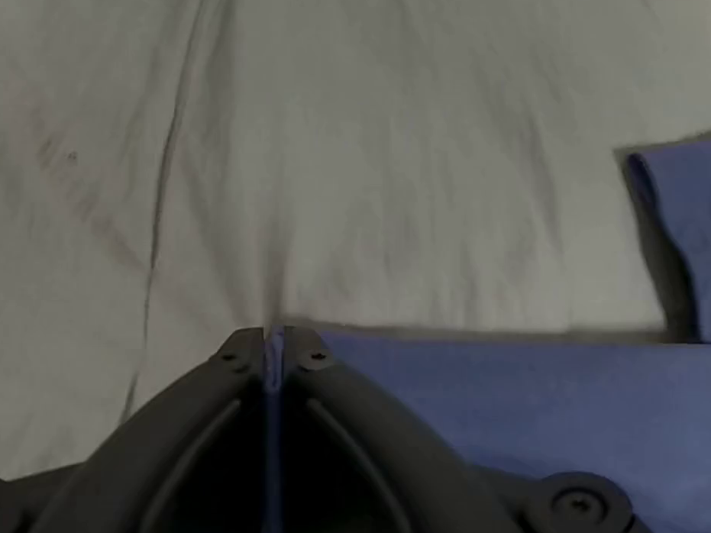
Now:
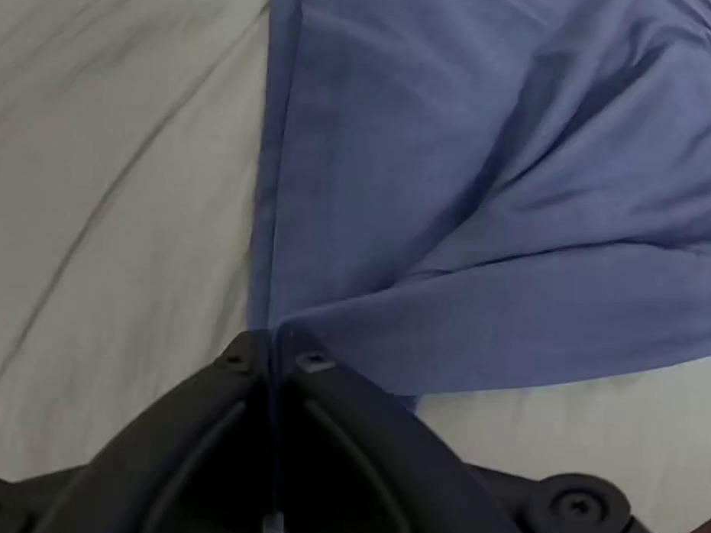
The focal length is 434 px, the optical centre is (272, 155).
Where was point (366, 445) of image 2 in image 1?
on the gripper
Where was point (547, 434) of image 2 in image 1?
out of view
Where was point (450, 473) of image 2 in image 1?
on the gripper
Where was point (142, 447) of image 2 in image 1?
on the gripper
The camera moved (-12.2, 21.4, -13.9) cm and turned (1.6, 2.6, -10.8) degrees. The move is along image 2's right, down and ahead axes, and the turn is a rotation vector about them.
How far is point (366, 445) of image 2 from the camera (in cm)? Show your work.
Same point in image 1: it moves with the camera, so can't triangulate
Depth ~ 6.2 cm
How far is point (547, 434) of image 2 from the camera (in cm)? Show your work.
Same point in image 1: out of view, so can't triangulate
Depth ~ 12.2 cm
